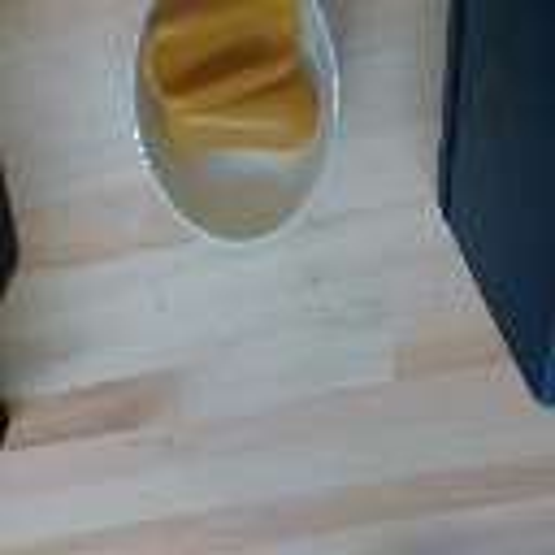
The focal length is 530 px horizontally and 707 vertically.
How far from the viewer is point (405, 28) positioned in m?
0.306

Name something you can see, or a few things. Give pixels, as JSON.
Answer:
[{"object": "bowl", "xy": [236, 162]}]

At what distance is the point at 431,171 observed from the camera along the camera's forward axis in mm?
334
